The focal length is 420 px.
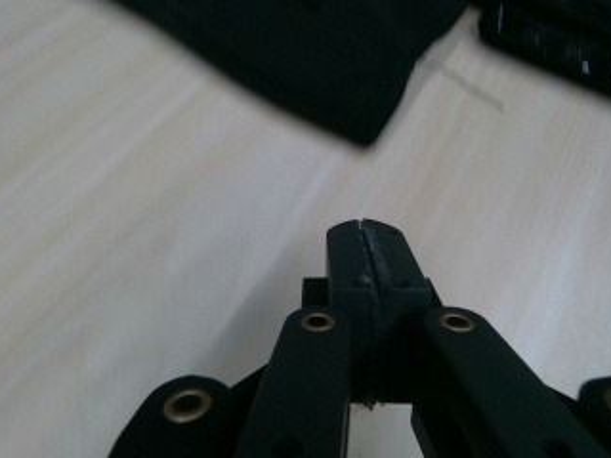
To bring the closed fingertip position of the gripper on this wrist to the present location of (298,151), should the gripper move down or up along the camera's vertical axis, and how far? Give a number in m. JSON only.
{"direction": "up", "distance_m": 0.036}

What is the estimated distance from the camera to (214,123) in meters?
0.159

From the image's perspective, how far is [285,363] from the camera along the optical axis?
0.061 meters

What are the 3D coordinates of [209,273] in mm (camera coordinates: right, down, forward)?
(-31, 15, 136)

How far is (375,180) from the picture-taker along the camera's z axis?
15.0cm

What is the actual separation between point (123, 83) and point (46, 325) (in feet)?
0.312

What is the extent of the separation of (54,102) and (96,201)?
49 mm

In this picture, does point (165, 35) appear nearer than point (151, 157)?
No

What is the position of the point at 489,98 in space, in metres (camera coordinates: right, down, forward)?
(0.076, -0.054, 0.168)

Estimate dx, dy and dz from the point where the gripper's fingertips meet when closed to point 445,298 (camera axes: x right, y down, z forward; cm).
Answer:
(3.1, 1.5, 2.0)

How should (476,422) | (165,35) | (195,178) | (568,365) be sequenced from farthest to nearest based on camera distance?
(165,35) → (195,178) → (568,365) → (476,422)

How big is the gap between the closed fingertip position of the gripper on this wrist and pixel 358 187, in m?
0.043

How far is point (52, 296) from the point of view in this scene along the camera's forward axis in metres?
0.132

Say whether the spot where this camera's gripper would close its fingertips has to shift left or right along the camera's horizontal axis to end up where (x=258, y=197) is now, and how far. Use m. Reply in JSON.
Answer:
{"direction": "left", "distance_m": 0.031}

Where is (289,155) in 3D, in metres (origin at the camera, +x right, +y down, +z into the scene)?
(-0.006, -0.027, 0.154)

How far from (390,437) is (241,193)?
0.297 feet

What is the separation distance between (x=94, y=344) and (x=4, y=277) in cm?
3.8

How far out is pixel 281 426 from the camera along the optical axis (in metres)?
0.049

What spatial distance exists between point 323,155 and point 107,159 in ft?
0.256

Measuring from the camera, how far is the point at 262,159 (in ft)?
0.502

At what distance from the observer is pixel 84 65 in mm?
170

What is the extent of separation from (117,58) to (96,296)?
0.100 meters

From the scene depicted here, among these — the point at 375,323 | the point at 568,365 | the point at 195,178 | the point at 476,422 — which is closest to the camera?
the point at 476,422

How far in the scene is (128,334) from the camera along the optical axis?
0.419ft

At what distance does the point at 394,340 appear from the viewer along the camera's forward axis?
0.254 ft

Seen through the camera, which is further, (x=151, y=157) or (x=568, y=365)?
(x=151, y=157)

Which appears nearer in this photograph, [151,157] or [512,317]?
[512,317]
